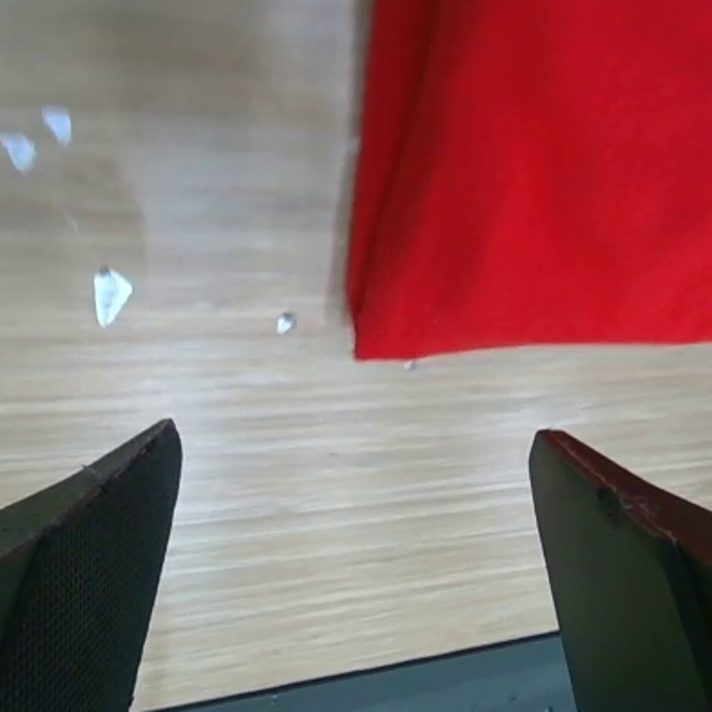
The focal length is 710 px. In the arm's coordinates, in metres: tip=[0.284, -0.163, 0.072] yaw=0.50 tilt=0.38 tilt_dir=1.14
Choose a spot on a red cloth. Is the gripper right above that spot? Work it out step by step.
Red cloth: at (651, 125)
Going straight down, the gripper lands at: (297, 290)
Gap right in the image ≈ 0.085 m
Gap up in the image ≈ 0.043 m
Image right, in the arm's axes = (cos(yaw), sin(yaw)) = (cos(0.50), sin(0.50)) = (0.878, 0.479)
Image up, in the arm's axes = (-sin(yaw), cos(yaw)) = (-0.479, 0.878)
Move = gap right × image right + gap up × image up = 0.085 × (0.878, 0.479) + 0.043 × (-0.479, 0.878) = (0.054, 0.078) m
New position = tip + move = (0.284, -0.163) + (0.054, 0.078) = (0.338, -0.085) m
Distance to move = √(0.054² + 0.078²) = 0.095 m
Lined up (within 0.02 m)? 0.095 ≥ 0.02, so no
